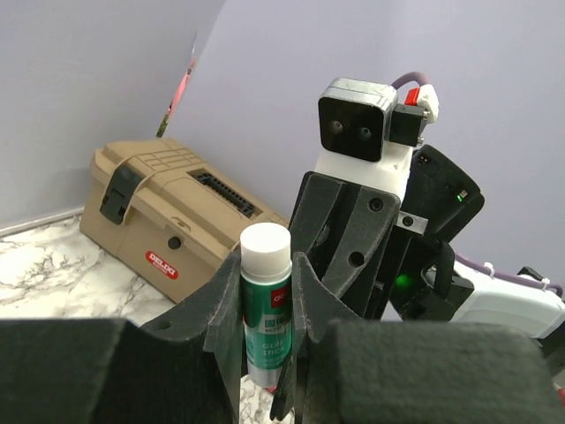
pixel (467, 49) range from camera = 66.5 cm.
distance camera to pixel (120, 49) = 63.2 cm.
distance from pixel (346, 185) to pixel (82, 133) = 65.7 cm.
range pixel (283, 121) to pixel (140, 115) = 33.1 cm.
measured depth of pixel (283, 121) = 80.3 cm.
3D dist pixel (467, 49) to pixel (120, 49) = 65.9 cm.
